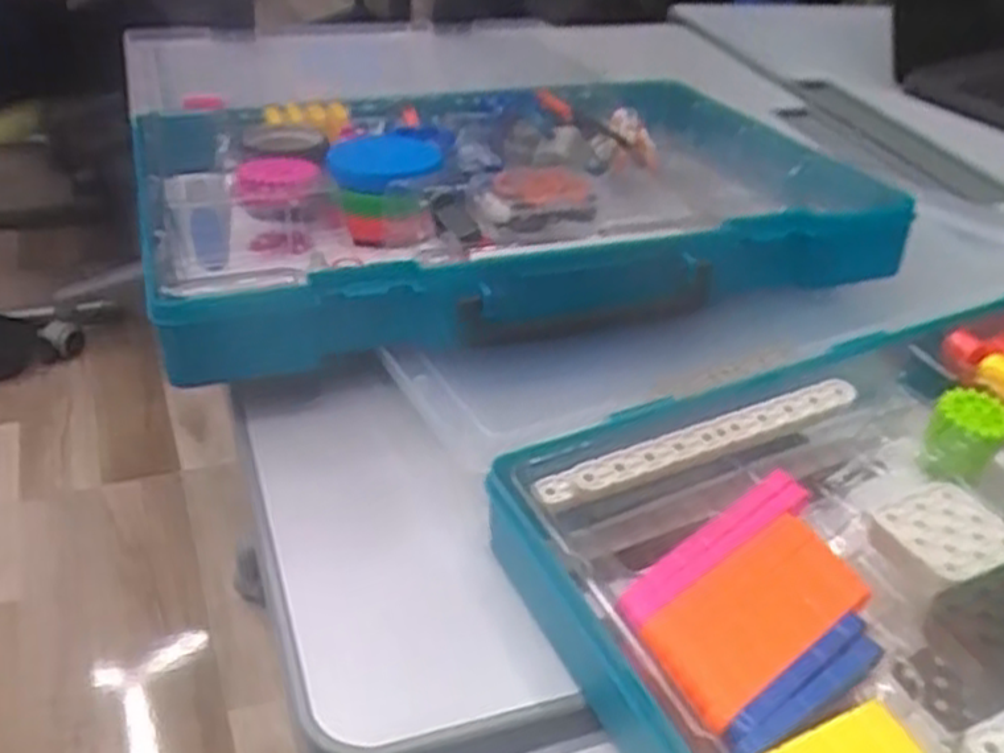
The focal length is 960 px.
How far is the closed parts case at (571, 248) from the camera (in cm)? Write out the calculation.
Endpoints: (142, 268), (914, 201)
True span ≈ 41.5 cm
Span in pixels = √((914 - 142)² + (268 - 201)²) = 775 px
Distance from the camera = focal length × true span / span in pixels = 960 × 41.5 / 775 = 51.4 cm
